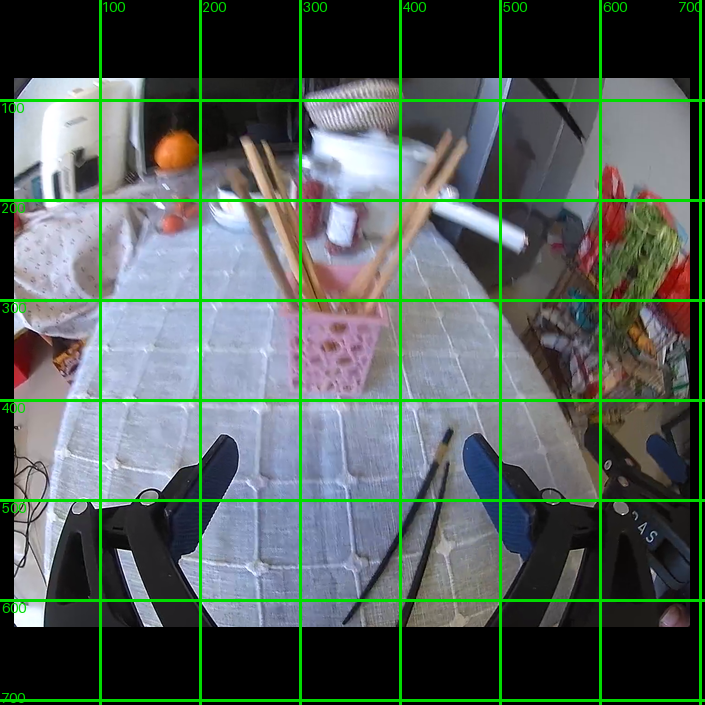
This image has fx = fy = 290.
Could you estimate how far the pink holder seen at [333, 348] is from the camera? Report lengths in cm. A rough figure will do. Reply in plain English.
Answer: 22 cm from the camera.
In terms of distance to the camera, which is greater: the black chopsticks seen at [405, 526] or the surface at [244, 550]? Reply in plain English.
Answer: It would be the black chopsticks seen at [405, 526].
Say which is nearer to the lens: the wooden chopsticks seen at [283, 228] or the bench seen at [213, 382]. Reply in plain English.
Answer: It looks like the wooden chopsticks is nearer.
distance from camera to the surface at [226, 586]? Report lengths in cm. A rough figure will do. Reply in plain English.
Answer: Looks like 14 cm.
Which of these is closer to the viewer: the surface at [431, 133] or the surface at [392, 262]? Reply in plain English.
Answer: The surface at [392, 262] is closest.
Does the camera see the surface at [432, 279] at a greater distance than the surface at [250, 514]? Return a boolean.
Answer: True
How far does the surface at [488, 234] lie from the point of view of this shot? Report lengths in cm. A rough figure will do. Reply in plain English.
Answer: 44 cm, roughly.
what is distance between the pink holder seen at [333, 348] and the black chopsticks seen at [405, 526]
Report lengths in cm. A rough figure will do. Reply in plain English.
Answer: Close to 16 cm.
